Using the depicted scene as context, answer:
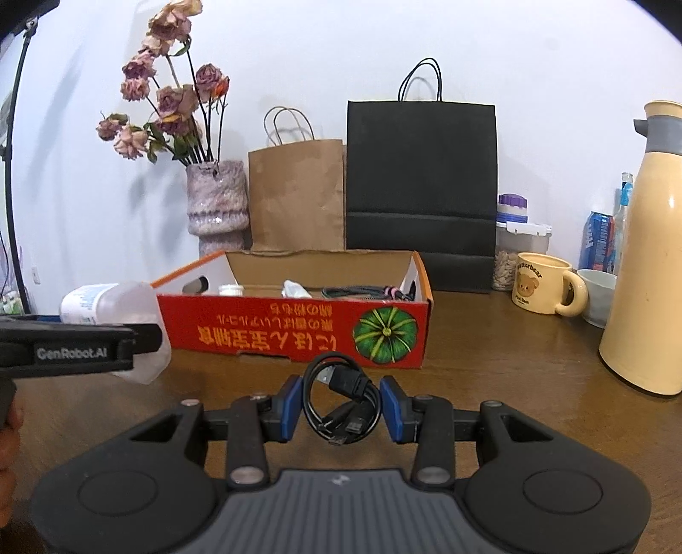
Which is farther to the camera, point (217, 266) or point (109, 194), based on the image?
point (109, 194)

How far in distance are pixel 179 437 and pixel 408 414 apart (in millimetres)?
69

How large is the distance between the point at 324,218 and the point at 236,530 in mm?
578

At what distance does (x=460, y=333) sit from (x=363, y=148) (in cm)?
33.9

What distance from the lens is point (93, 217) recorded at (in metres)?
0.802

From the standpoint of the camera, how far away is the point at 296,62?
1.751 ft

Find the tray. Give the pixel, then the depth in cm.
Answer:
(293, 331), 30.6 cm

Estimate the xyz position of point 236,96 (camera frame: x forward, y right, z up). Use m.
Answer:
(0.587, -0.245, 0.490)

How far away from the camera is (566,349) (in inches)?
12.52

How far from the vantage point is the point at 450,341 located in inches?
14.01

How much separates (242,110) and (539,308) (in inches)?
28.39

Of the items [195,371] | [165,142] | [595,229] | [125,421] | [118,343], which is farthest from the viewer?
[165,142]

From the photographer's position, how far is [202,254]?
0.624 m

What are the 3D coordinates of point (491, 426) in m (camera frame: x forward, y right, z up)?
(0.074, 0.040, -0.032)

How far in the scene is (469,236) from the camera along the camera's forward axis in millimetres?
490

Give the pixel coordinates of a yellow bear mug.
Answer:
[544, 282]

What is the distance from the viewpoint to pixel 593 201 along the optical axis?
1.645 ft

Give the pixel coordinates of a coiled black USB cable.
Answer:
(341, 401)

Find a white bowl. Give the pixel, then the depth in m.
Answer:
(598,293), 0.347 m

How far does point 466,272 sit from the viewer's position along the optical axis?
509 mm

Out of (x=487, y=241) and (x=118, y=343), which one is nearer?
(x=118, y=343)

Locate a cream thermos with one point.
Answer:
(651, 255)
